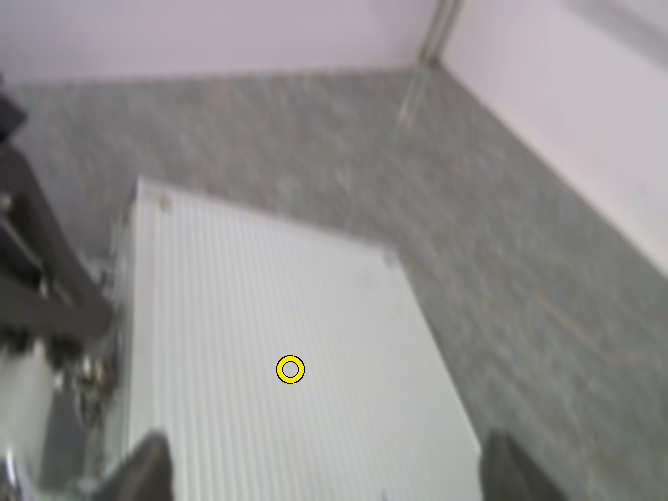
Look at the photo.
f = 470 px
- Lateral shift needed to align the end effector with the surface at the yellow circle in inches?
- left 1.0 inches
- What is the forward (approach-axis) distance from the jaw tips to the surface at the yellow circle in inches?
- about 6.3 inches
